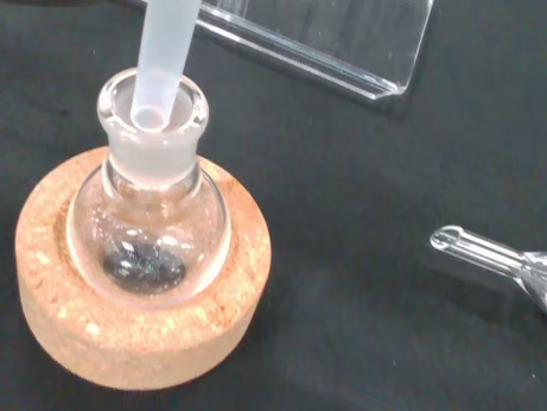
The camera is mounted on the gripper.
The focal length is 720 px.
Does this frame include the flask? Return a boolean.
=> true
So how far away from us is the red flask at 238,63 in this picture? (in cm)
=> I don't see any red flask in this image.
